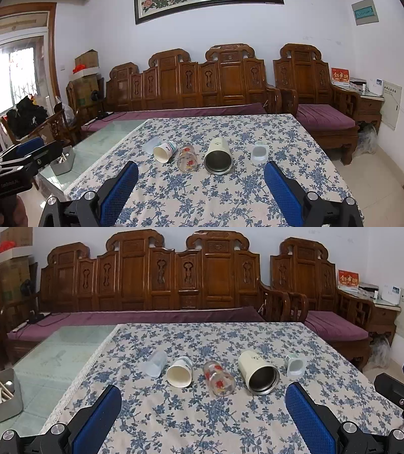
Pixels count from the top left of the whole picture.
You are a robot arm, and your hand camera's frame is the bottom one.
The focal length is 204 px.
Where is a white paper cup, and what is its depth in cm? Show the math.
Position in the image: (179, 372)
Opposite edges: (179, 357), (179, 388)
Apparent size = 388 - 357 = 31 px
Actual size ~ 8.8 cm
Depth = focal length * actual size / apparent size = 204 * 8.8 / 31 = 57.9 cm
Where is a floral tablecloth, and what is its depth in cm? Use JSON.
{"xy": [204, 450], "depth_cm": 35.7}
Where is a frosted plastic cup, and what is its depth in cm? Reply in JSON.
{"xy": [155, 363], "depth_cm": 58.4}
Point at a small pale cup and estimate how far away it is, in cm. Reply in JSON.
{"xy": [294, 364], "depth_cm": 58.7}
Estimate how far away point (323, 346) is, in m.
0.787
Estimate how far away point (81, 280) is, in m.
1.579
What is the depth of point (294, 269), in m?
1.622
